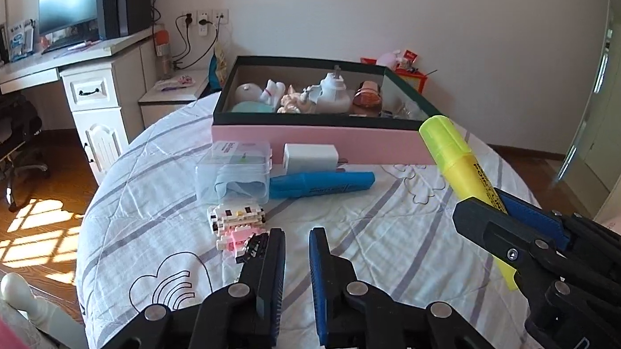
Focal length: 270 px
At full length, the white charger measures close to 5.2 centimetres.
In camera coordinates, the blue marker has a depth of 24.6 centimetres.
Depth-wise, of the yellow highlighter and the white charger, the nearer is the yellow highlighter.
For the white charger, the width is 2.6 centimetres.
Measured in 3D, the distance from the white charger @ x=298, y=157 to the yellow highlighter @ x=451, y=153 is 15.0 centimetres.
